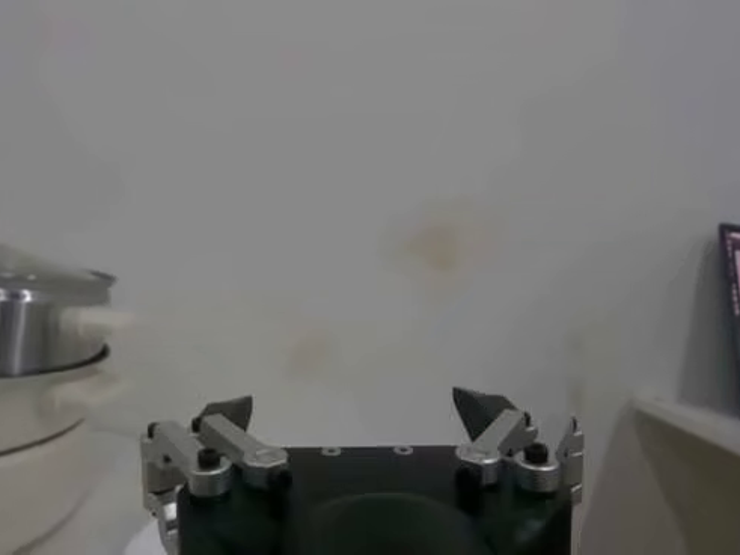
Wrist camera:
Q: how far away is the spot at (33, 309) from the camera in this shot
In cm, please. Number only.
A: 35
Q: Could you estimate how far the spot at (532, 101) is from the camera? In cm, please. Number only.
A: 69
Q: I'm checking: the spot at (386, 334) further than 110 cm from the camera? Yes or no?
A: no
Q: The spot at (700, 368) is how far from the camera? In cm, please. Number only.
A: 70
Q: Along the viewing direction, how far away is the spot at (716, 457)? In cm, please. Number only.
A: 70
